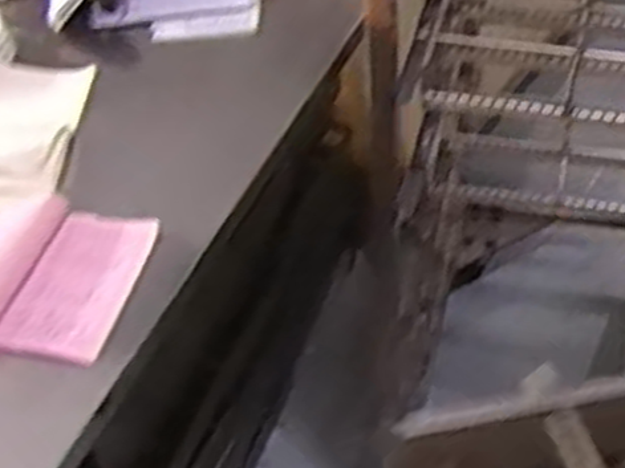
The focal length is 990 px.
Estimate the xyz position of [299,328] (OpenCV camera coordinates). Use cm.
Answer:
(-2.5, 17.9, 188.8)

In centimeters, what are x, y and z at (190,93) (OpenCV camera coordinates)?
(-15.9, -18.4, 129.7)

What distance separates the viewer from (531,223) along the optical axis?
1983mm

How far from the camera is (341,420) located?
5.728 ft

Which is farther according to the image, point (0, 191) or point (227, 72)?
point (227, 72)

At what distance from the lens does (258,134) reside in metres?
1.355

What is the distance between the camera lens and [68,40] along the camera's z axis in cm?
128.3

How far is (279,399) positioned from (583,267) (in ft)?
2.182

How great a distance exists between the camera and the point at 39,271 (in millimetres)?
973

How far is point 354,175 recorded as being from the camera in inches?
67.33

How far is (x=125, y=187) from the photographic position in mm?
1355

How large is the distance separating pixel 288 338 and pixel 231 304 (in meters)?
0.365

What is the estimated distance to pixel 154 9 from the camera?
1284 mm

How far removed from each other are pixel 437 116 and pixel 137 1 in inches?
17.42

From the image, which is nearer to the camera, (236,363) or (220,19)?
(220,19)

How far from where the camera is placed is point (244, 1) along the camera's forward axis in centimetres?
127.3

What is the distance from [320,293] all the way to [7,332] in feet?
3.778

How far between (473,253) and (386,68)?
104.3cm

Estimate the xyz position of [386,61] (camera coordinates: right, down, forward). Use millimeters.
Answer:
(75, -174, 998)

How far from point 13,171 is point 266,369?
764 millimetres

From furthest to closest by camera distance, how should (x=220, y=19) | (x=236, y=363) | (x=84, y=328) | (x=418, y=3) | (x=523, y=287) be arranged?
(x=523, y=287) → (x=236, y=363) → (x=220, y=19) → (x=418, y=3) → (x=84, y=328)

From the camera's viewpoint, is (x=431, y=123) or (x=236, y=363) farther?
(x=236, y=363)

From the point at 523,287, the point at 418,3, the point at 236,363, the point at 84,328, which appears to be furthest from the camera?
the point at 523,287
